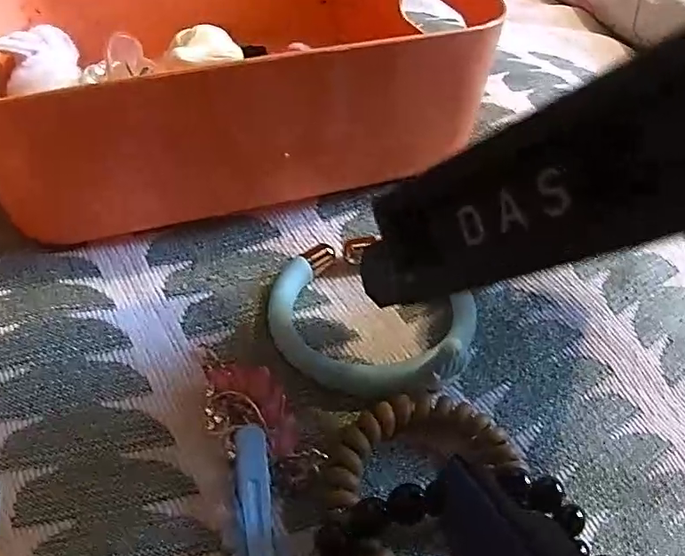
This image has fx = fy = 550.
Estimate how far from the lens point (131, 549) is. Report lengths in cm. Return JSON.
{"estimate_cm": 11}
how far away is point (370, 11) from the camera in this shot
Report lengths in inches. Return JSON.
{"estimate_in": 10}
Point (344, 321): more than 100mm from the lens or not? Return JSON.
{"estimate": true}
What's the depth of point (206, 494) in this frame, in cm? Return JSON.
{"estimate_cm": 12}
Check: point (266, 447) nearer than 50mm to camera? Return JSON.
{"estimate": false}
